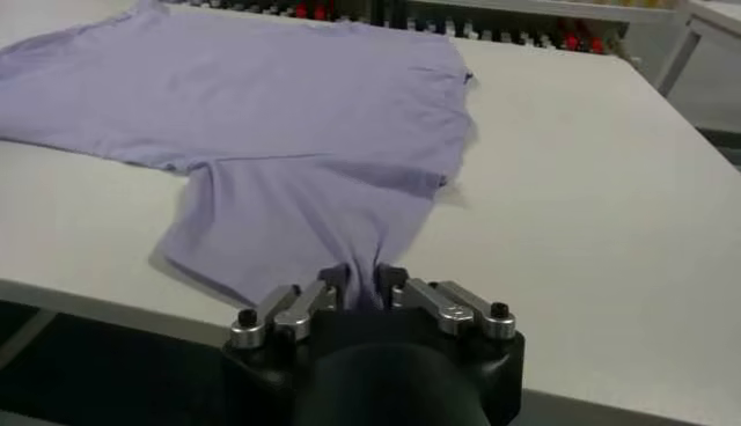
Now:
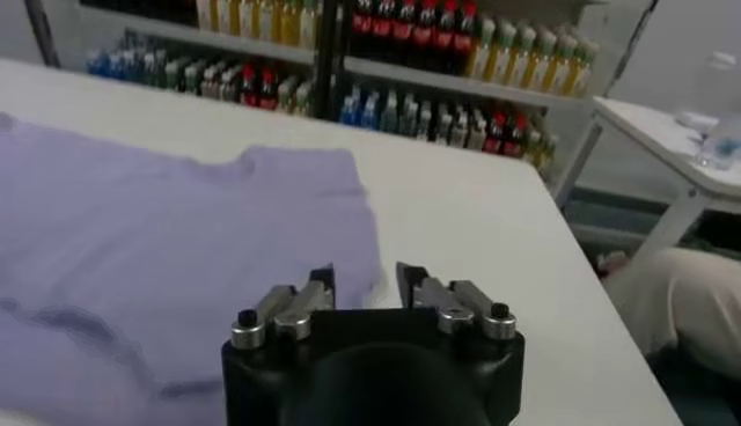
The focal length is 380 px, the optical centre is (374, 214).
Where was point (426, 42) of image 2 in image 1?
out of view
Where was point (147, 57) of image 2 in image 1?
out of view
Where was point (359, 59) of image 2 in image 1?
out of view
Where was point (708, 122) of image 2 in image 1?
out of view
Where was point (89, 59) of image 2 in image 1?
out of view
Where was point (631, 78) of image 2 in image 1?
out of view
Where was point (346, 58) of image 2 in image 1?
out of view
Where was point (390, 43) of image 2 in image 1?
out of view
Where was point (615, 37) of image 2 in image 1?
out of view
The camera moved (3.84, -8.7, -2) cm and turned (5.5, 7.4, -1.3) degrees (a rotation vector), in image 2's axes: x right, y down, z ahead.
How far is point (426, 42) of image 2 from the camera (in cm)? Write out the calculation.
Same point in image 1: out of view, so can't triangulate
Depth by eye ≈ 133.8 cm
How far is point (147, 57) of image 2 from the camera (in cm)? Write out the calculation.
Same point in image 1: out of view, so can't triangulate
Depth by eye ≈ 139.2 cm
